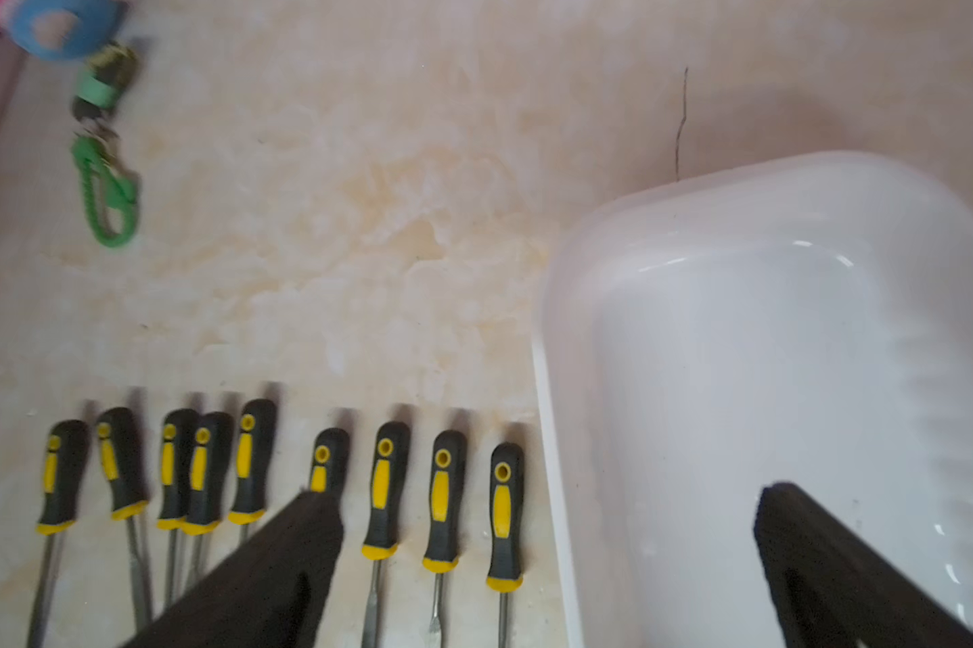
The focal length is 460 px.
[INFO] the green clip z distance from camera: 33.4 centimeters
[INFO] the green keychain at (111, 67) camera distance: 33.8 centimeters
[INFO] the green keychain left-right relation to gripper: left
